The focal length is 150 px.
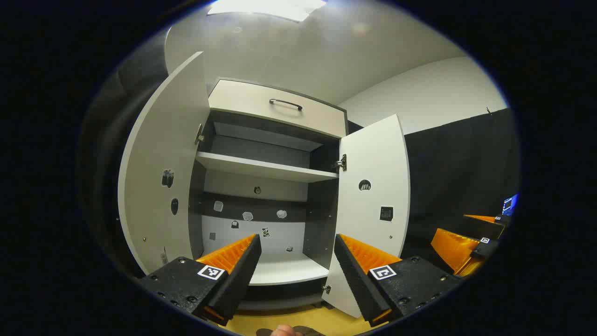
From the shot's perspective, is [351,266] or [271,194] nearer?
[351,266]

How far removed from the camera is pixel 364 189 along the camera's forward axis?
0.41 m

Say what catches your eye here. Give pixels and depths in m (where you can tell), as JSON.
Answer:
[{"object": "dark handle", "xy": [285, 103], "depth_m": 0.483}, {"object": "shoe cabinet", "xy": [275, 175]}]

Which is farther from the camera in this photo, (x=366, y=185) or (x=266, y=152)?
(x=266, y=152)

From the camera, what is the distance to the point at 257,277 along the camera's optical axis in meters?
0.40

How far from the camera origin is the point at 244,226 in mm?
604

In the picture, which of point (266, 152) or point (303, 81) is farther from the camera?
point (303, 81)

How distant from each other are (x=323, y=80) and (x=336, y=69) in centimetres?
29.8

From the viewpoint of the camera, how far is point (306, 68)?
5.122 feet

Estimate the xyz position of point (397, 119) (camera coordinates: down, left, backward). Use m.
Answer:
(-0.154, -0.266, -0.317)

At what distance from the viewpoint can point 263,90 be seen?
457 millimetres

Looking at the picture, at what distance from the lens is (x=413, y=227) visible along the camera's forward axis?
0.65 meters

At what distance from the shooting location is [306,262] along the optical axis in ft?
1.87

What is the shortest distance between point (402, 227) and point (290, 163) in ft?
1.97

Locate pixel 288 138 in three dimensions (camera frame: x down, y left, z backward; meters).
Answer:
(-0.154, 0.043, -0.624)

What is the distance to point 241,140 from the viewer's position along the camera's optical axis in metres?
0.68

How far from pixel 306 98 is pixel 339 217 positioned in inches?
20.58

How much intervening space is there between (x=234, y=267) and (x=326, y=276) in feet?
1.93
